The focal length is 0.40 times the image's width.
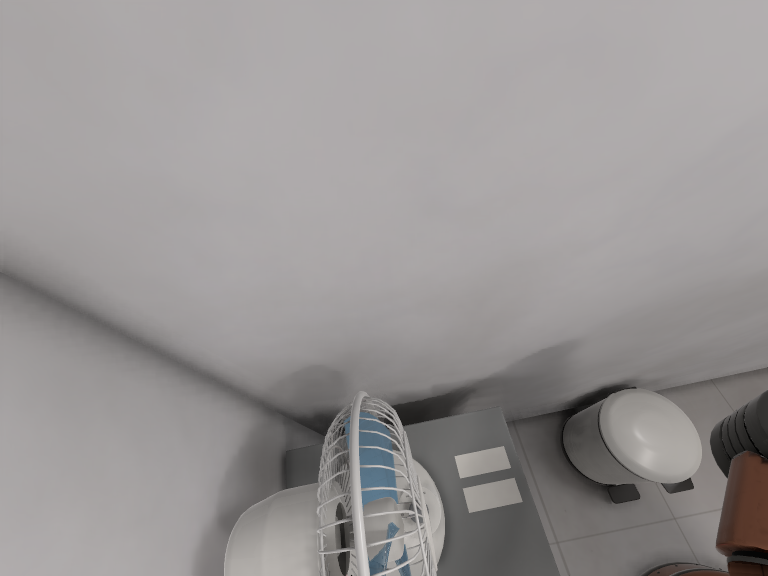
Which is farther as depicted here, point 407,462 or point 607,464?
point 607,464

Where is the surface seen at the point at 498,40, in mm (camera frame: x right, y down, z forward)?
(56, -121, 161)

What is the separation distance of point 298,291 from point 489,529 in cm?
50.9

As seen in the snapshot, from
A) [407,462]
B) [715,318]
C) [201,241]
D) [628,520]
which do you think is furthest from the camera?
[628,520]

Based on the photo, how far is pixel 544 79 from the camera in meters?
0.18

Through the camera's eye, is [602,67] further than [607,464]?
No

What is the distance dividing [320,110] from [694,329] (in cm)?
83.2

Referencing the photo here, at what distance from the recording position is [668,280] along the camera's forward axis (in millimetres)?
435

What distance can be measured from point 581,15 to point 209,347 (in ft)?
1.35

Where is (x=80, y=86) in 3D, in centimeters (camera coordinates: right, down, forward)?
(-13.6, -9.0, 14.7)

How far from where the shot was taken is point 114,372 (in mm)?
300

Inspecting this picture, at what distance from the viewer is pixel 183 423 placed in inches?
14.72

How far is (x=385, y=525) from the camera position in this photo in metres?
0.31

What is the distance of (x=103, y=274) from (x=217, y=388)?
25.7 centimetres

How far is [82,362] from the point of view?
0.27 metres

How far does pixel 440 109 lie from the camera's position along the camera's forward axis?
0.607 ft

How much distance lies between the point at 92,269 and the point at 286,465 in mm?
511

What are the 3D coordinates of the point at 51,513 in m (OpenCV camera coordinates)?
(-0.230, 0.156, 0.227)

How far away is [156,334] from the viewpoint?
0.33 m

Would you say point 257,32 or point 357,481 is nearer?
point 257,32

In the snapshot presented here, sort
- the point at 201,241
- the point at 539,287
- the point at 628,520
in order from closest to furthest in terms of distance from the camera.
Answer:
the point at 201,241 → the point at 539,287 → the point at 628,520

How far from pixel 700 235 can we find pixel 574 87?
0.29m

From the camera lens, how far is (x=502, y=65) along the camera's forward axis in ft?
0.56
